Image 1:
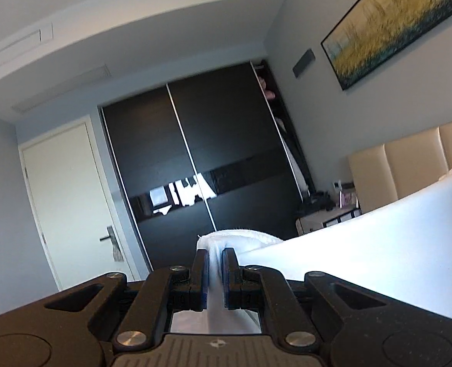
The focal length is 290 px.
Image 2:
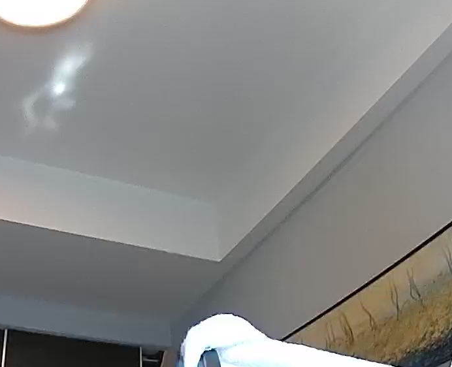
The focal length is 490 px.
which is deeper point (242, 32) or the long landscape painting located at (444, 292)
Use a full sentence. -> Between point (242, 32) and the long landscape painting located at (444, 292), the greater distance from the camera belongs to point (242, 32).
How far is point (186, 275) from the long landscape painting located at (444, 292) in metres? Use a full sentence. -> Measured point to point, point (186, 275) and the long landscape painting located at (444, 292) are 1.44 m apart.
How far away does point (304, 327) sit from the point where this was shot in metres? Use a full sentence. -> Point (304, 327) lies at roughly 1.80 m from the camera.
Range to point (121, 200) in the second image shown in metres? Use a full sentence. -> The distance between the camera and point (121, 200) in the second image shown comes out to 2.31 m.
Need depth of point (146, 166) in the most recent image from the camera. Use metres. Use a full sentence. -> The distance between the camera and point (146, 166) in the most recent image comes out to 2.29 m.
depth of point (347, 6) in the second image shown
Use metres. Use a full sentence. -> The scene depth at point (347, 6) in the second image shown is 1.76 m.
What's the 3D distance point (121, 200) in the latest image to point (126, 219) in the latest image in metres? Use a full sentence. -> The distance separating point (121, 200) in the latest image and point (126, 219) in the latest image is roughly 0.10 m.
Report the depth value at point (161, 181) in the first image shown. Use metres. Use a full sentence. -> The camera is separated from point (161, 181) in the first image shown by 2.31 m.
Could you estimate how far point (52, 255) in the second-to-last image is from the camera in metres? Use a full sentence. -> The estimated depth of point (52, 255) in the second-to-last image from the camera is 2.03 m.
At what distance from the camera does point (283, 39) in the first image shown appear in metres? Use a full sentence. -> The distance between the lens and point (283, 39) in the first image shown is 2.12 m.
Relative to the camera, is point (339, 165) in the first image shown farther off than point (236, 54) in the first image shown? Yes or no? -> No
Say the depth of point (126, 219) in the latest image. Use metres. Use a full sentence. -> Relative to the camera, point (126, 219) in the latest image sits at a depth of 2.27 m.
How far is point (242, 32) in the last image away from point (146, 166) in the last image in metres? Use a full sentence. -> The direct distance between point (242, 32) in the last image and point (146, 166) in the last image works out to 0.81 m.
